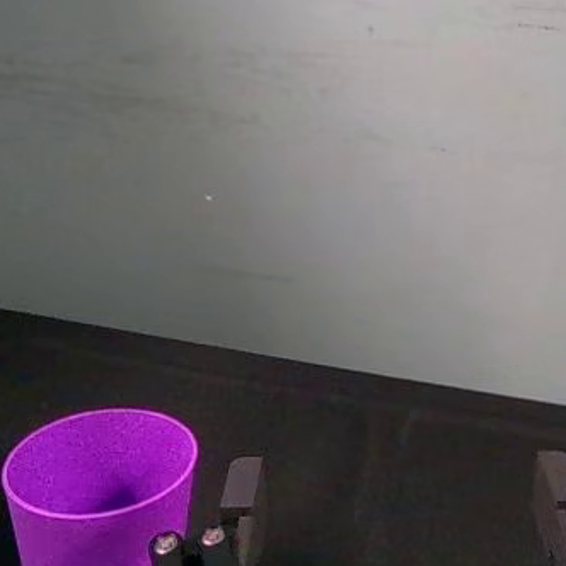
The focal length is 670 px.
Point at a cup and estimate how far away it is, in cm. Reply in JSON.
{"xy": [94, 483], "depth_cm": 26.0}
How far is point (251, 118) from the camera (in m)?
0.76
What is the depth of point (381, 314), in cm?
79.0
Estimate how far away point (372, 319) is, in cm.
79.4
